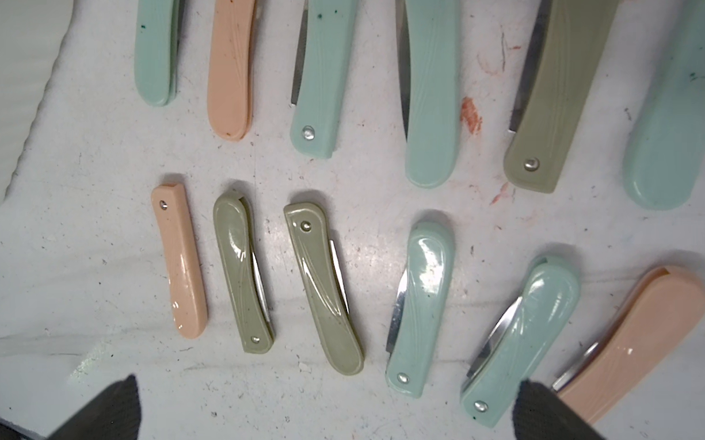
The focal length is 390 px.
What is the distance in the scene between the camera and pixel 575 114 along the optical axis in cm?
15.2

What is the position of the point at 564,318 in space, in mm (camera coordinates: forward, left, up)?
(186, -95, -40)

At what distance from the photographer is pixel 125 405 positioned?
89 mm

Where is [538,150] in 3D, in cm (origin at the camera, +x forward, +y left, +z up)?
(16.0, -7.4, 2.7)

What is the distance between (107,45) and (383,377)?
0.778 ft

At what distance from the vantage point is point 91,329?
0.30 metres

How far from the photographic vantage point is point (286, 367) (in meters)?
0.26

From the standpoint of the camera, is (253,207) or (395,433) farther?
(395,433)

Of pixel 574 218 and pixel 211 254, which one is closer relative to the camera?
pixel 574 218

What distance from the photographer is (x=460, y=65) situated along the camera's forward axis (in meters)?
0.16

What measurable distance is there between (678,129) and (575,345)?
0.10 meters

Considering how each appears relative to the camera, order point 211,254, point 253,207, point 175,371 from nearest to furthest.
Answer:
1. point 253,207
2. point 211,254
3. point 175,371

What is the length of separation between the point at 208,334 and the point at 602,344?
0.740 feet

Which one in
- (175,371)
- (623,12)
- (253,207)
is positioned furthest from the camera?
(175,371)

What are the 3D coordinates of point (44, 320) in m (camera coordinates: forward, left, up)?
(0.311, 0.257, -0.077)

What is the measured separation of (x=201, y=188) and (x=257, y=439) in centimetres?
18.2

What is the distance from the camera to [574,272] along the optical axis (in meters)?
0.18

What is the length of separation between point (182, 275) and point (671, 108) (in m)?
0.25

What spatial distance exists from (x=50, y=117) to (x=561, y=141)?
28.6 cm

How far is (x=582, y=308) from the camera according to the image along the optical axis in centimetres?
19.3

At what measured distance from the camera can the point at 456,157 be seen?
171mm

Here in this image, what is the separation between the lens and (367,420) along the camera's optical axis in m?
0.26

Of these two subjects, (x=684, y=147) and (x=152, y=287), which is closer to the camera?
(x=684, y=147)
